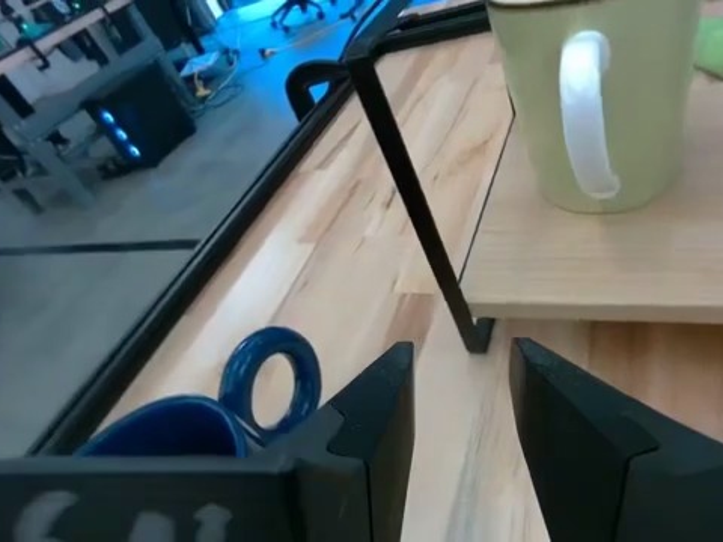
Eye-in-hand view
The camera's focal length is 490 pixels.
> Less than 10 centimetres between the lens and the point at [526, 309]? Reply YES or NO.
NO
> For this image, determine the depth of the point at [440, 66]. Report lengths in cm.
61.7
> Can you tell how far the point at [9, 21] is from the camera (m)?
3.006
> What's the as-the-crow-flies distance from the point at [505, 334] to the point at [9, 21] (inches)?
146.4
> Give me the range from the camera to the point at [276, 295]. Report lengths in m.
0.398
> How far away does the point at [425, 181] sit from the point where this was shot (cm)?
43.9
